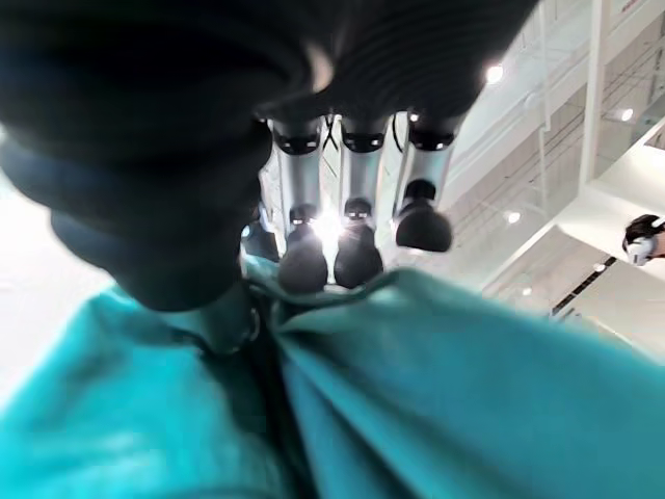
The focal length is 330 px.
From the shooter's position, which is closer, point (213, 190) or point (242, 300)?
point (213, 190)

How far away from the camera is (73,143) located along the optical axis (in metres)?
0.05

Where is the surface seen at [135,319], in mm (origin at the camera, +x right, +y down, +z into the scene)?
(-50, 15, 91)

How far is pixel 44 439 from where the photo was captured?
0.07 meters

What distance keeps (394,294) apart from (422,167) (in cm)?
6.5

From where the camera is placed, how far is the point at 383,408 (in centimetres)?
6.7

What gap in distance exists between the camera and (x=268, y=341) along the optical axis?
0.282ft

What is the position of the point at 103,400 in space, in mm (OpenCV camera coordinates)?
(-49, 31, 76)

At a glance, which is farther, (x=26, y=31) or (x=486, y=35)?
(x=486, y=35)

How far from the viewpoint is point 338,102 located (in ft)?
0.28

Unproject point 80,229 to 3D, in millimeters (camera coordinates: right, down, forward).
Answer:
(-44, -7, 61)

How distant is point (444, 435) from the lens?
0.06m

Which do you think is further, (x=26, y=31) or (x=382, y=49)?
(x=382, y=49)

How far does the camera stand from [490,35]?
6.6 centimetres

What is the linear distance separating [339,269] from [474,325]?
0.188ft

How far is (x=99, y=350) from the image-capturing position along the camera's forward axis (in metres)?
0.09

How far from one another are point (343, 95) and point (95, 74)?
0.06 metres

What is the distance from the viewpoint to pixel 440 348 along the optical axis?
0.246 ft

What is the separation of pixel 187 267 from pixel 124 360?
0.04 meters

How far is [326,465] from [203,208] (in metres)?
0.05
